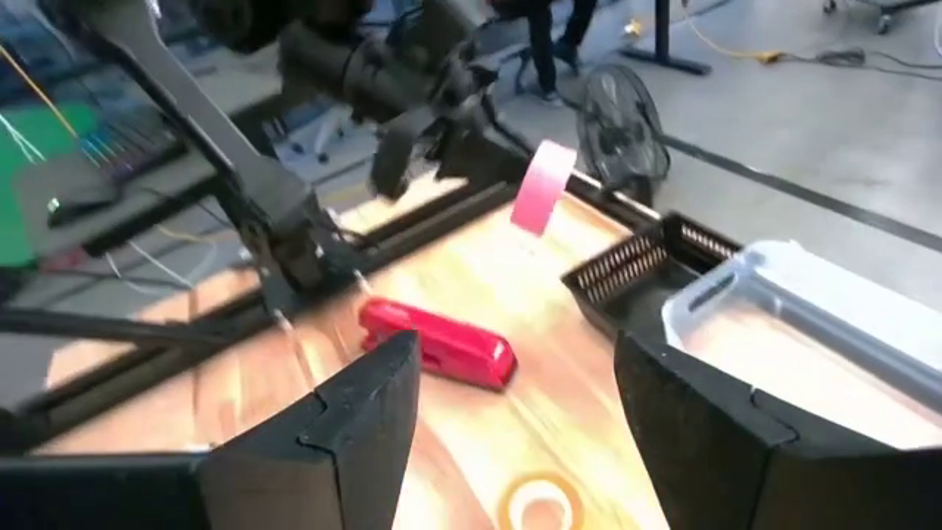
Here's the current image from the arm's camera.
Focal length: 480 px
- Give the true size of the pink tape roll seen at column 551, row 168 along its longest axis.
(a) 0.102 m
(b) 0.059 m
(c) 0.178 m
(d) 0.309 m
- b
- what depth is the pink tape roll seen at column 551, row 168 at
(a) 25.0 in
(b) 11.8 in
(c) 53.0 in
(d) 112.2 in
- b
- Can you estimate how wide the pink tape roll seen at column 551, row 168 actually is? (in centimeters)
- 2.5 cm
